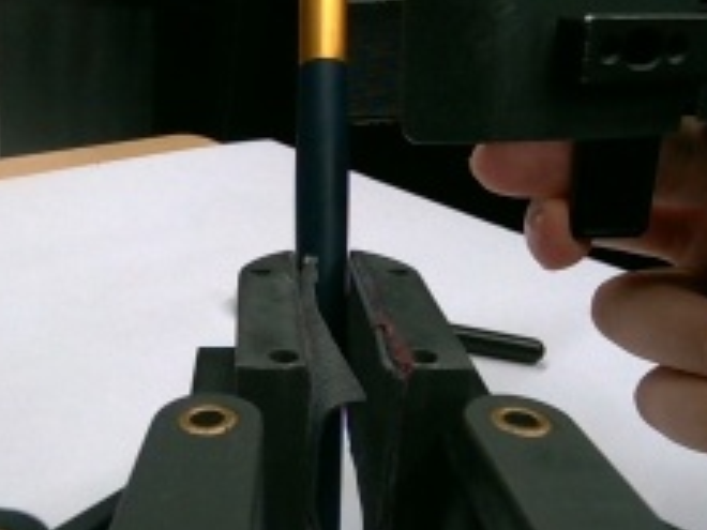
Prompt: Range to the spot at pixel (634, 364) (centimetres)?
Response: Depth: 38.0 centimetres.

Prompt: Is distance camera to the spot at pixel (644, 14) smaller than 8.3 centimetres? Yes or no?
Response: No

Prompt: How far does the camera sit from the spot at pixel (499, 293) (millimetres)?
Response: The spot at pixel (499, 293) sits about 430 millimetres away.

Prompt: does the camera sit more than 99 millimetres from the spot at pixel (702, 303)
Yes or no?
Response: Yes

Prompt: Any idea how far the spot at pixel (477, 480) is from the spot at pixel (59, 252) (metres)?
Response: approx 0.349 metres

